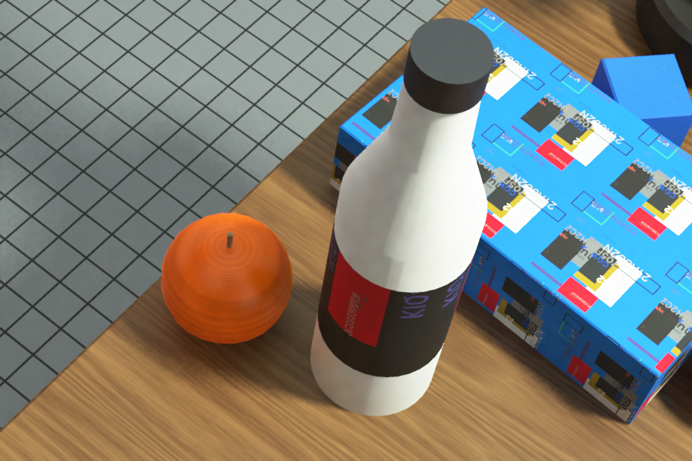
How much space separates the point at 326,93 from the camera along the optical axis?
157.8cm

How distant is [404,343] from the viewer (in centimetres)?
62.7

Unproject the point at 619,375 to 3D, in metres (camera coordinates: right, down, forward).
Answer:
(0.127, 0.067, 0.677)

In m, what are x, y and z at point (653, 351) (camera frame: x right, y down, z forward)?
(0.140, 0.055, 0.662)

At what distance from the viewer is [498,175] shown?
2.319ft

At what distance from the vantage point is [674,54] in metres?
0.808

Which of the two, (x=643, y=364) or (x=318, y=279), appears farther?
(x=318, y=279)

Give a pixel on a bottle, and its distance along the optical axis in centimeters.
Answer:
(406, 230), 56.2 centimeters

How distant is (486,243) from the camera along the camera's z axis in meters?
0.686

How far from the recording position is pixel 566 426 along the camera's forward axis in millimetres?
694

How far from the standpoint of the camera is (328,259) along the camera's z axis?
2.043ft

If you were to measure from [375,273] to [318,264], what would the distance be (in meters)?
0.146

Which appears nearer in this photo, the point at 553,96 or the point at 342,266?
the point at 342,266

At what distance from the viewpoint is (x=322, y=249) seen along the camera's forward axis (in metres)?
0.733

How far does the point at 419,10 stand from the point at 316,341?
103.2 cm

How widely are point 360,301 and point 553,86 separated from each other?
0.197m

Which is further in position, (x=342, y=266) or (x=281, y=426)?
(x=281, y=426)

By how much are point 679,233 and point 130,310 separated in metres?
0.267
